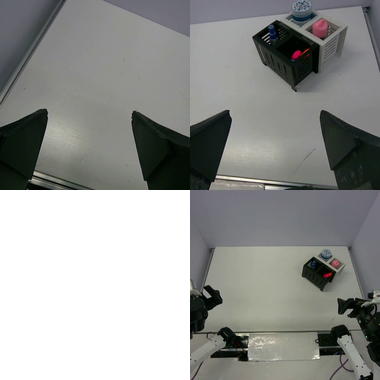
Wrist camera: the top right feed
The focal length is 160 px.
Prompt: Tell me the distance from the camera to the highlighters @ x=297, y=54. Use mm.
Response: 428 millimeters

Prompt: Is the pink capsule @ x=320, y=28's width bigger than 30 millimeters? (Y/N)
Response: Y

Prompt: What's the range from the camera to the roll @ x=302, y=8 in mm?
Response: 461 millimeters

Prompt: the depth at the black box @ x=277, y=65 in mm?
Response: 480 millimeters

